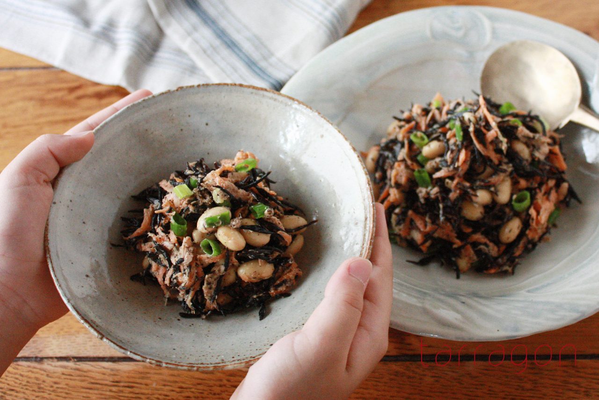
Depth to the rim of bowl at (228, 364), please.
Approx. 10.0 inches.
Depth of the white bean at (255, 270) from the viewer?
Approx. 11.4 inches.
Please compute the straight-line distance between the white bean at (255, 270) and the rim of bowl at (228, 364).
Approx. 2.0 inches.
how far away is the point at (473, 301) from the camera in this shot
Approx. 13.3 inches.
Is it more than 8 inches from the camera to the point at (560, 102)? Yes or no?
Yes.
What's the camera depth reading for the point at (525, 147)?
Approx. 14.4 inches.
